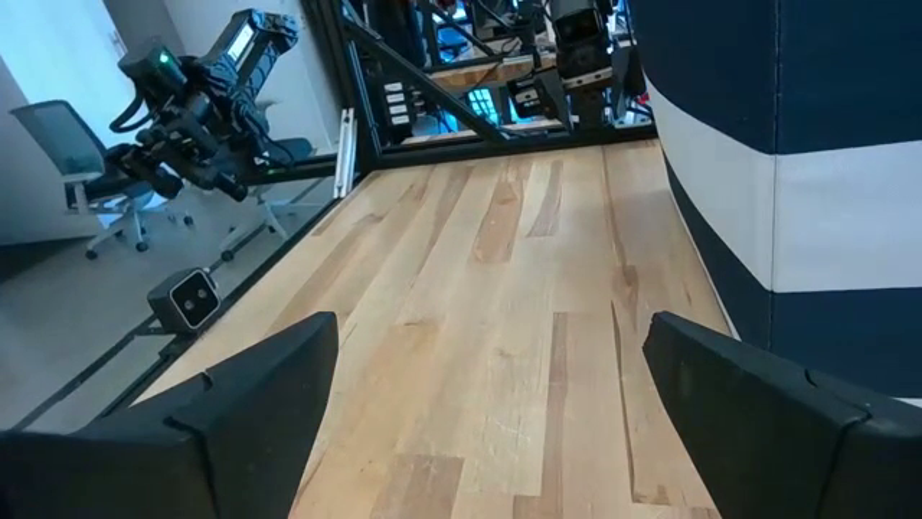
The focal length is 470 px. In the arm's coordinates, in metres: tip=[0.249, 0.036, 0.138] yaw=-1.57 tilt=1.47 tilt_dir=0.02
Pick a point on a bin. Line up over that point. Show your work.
Bin: pixel (778, 188)
Going straight down, the gripper lands: below the image
Gap right in the image ≈ 0.112 m
Gap up in the image ≈ 0.085 m
Image right, in the arm's axes = (cos(yaw), sin(yaw)) = (cos(-1.57), sin(-1.57)) = (0.001, -1.000)
Image up, in the arm's axes = (-sin(yaw), cos(yaw)) = (1.000, 0.001)
Move = gap right * image right + gap up * image up = 0.112 * (0.001, -1.000) + 0.085 * (1.000, 0.001) = (0.085, -0.112) m
Goal = tip + move = (0.249, 0.036) + (0.085, -0.112) = (0.334, -0.076) m
Distance to move = sqrt(0.085^2 + (-0.112)^2) = 0.141 m
Lined up to begin with (within 0.02 m)? 0.141 >= 0.02, so no
